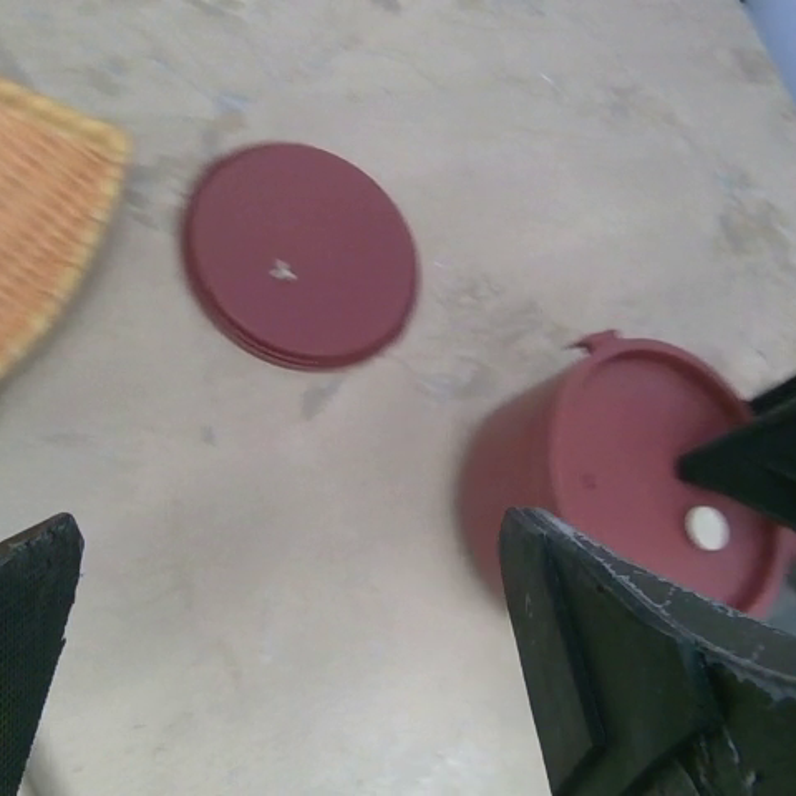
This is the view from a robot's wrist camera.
Measured across, the lid near (296, 236) comes to 13.9 cm.
